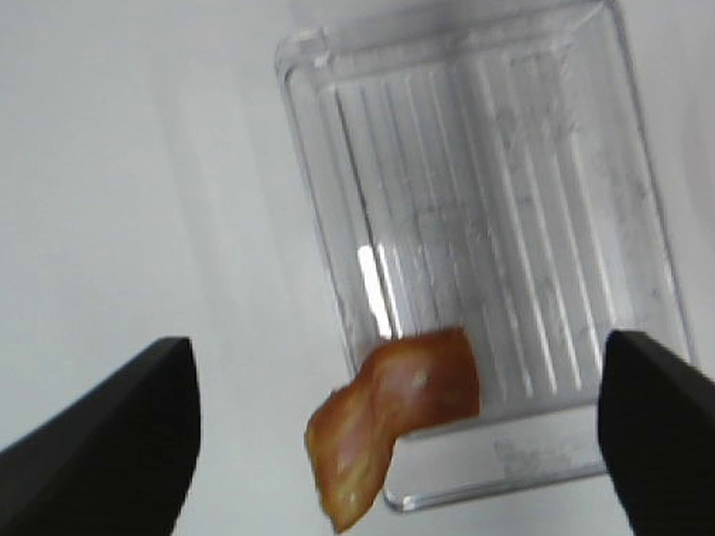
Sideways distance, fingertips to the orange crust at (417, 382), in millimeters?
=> Estimate: 12 millimeters right.
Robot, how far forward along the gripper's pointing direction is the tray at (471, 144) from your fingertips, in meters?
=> Something like 0.200 meters.
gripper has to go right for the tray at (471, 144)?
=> Yep.
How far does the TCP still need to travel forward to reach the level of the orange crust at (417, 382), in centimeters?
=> Looks like 16.3 centimeters.
